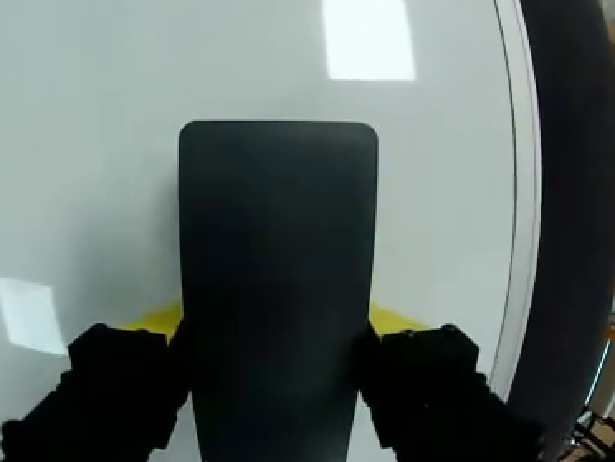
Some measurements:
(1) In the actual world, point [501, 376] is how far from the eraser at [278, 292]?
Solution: 14.1 centimeters
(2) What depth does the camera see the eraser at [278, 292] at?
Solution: Approximately 8.4 centimeters.
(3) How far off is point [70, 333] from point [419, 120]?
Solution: About 16.2 centimeters.
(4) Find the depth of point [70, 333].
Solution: It's 11.6 centimeters away.
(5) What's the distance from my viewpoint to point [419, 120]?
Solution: Approximately 11.9 centimeters.
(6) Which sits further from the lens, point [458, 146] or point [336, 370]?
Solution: It's point [458, 146].
